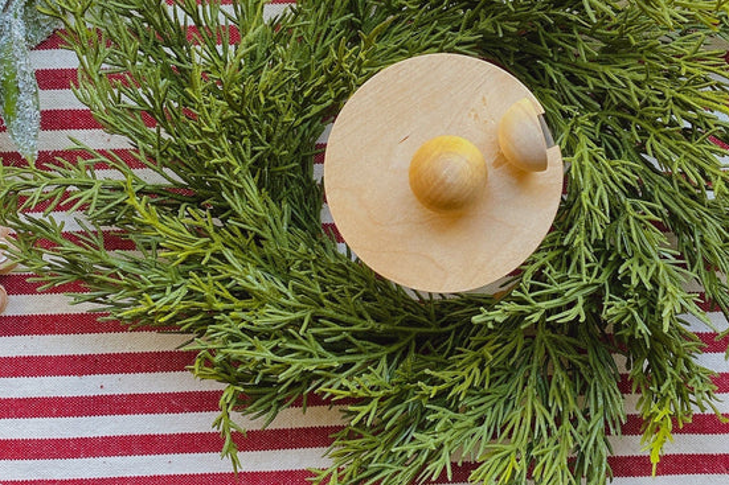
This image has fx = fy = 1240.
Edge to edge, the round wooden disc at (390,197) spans 8.9 cm.
